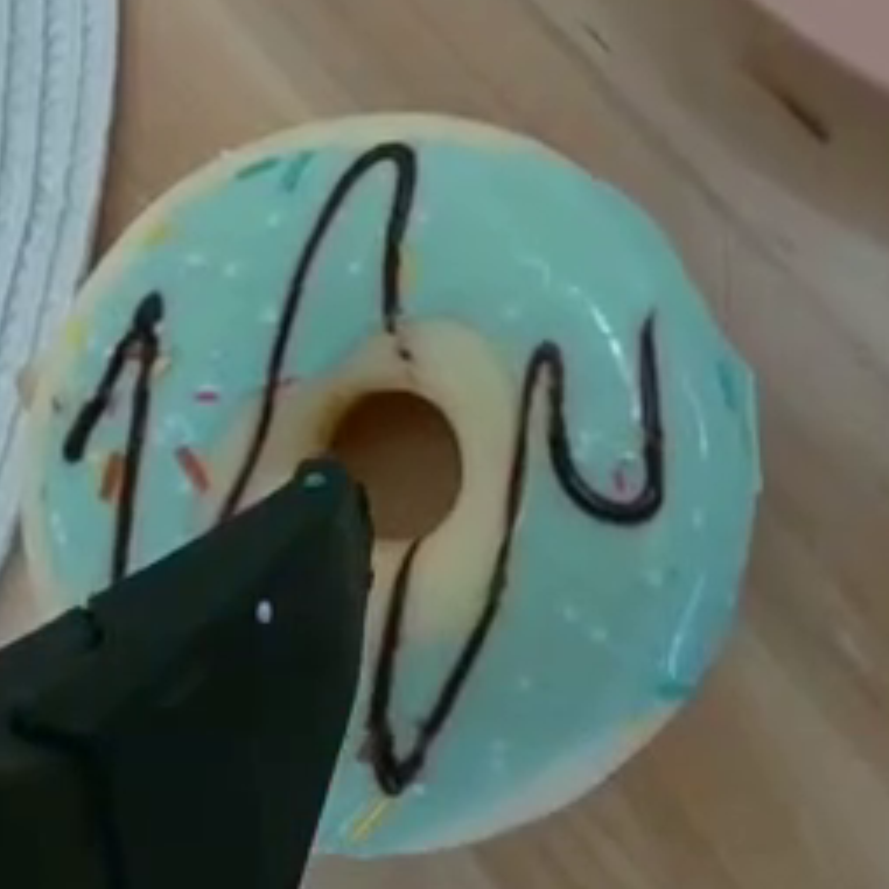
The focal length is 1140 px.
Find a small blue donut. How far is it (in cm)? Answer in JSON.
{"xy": [393, 253], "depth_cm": 11.9}
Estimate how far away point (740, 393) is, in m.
0.121
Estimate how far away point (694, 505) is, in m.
0.115
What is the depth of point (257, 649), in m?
0.079
